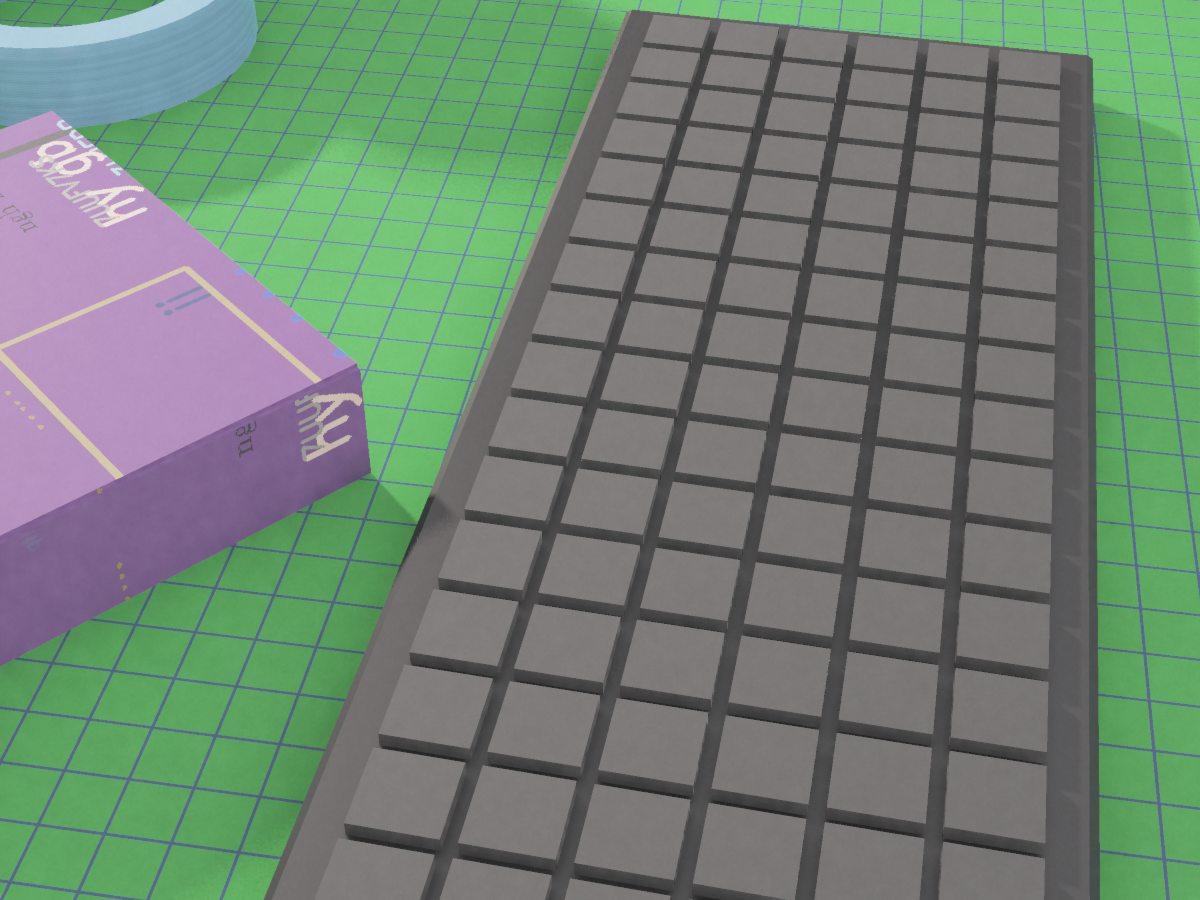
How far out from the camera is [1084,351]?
1.274 ft

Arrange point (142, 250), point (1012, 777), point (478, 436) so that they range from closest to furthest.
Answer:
point (1012, 777), point (478, 436), point (142, 250)

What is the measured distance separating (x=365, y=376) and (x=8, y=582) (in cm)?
10.2

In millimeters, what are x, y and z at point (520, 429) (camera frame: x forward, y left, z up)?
(363, 16, 4)

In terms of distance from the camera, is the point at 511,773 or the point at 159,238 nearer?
the point at 511,773

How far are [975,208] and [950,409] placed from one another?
77 mm

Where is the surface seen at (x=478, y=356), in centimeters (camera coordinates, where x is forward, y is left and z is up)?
(40.9, 2.8, 2.1)

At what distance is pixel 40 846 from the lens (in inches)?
12.04

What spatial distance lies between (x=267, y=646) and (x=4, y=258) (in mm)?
112

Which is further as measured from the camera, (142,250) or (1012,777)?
(142,250)

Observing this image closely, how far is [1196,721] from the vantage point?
32.8 cm

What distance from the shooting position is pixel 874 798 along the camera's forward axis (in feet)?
0.962

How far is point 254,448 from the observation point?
1.154 ft

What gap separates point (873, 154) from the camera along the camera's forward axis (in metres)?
0.443

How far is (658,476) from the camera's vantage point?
13.99 inches

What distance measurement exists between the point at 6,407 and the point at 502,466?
0.319ft

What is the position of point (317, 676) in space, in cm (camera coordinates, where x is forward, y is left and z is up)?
(33.5, 5.3, -4.2)

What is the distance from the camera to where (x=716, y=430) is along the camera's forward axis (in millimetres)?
363

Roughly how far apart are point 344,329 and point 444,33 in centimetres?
14.4

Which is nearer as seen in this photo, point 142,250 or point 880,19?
point 142,250

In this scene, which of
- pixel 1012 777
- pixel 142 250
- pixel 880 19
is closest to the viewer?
pixel 1012 777

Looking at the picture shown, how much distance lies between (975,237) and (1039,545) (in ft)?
0.352

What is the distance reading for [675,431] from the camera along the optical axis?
36.7 cm
